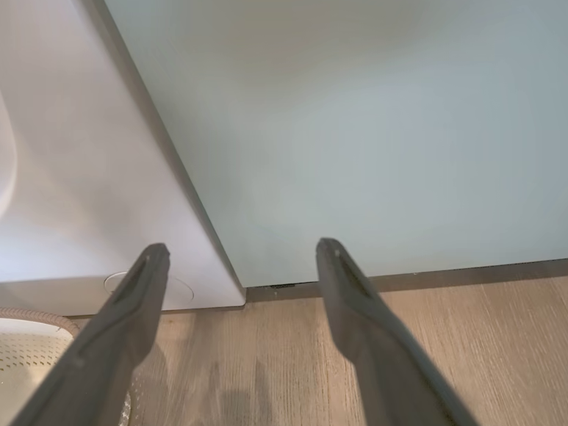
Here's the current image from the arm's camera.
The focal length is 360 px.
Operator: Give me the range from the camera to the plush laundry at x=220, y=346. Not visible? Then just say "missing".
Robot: missing
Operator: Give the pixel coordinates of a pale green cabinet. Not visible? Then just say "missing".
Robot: x=398, y=89
